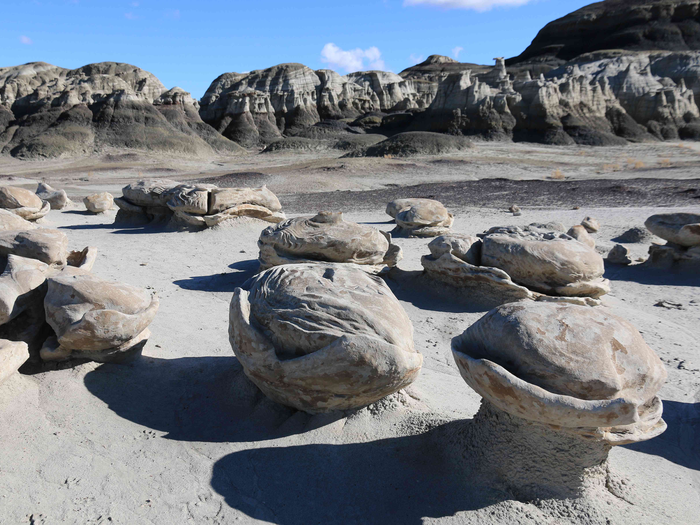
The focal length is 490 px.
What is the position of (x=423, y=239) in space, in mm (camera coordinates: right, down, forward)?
(1272, -401, 8522)

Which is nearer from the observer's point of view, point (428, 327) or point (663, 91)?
point (428, 327)

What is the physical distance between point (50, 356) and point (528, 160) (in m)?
24.8

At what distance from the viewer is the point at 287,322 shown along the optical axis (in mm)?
2674

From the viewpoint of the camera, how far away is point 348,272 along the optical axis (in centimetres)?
312

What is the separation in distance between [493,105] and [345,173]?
18.8 metres

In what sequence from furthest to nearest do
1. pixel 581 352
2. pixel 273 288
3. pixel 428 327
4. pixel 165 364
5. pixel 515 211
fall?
pixel 515 211, pixel 428 327, pixel 165 364, pixel 273 288, pixel 581 352

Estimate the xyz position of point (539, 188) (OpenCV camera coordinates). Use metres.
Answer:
(5.76, -2.26, 15.01)

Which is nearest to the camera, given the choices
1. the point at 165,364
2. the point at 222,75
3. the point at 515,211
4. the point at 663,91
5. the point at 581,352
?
the point at 581,352

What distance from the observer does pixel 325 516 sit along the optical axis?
7.40 feet

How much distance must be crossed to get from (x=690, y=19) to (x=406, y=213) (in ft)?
205

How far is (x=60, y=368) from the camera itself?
3117 millimetres

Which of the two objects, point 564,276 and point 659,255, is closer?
point 564,276

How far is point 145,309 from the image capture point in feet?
10.7

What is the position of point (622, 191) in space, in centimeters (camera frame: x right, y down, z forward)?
(737, -192, 1342)

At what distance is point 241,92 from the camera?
48888 millimetres

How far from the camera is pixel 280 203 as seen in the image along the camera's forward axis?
33.3 ft

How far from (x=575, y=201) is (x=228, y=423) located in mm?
11462

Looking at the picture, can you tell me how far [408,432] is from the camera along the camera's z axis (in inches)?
109

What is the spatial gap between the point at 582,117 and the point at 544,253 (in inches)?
1298

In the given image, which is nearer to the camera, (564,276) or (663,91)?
(564,276)

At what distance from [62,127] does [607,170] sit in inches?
1437

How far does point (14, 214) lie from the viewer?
5159mm
